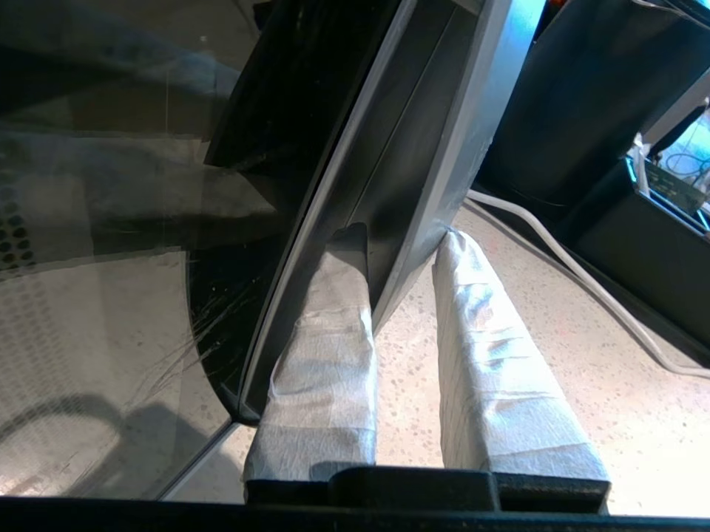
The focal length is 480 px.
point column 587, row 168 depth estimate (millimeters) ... 418
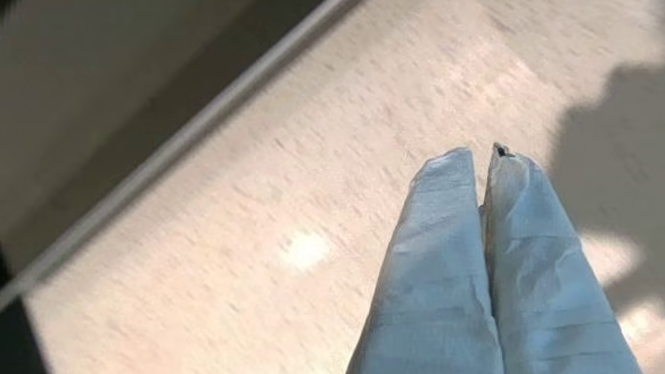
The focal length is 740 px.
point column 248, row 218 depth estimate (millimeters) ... 441
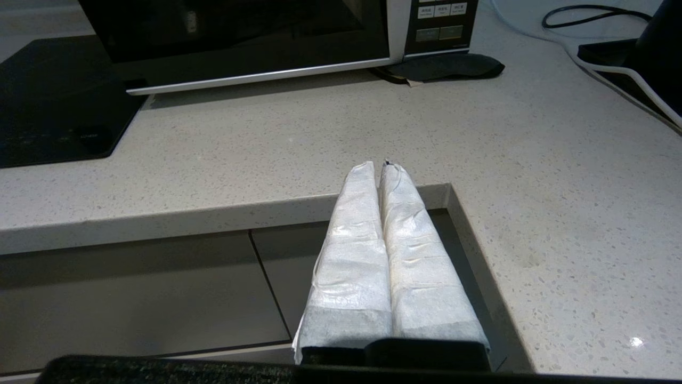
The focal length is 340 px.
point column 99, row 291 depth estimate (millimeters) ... 404
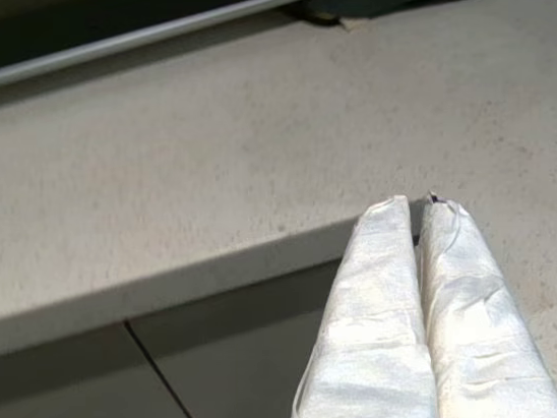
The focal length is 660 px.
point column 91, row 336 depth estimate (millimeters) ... 459
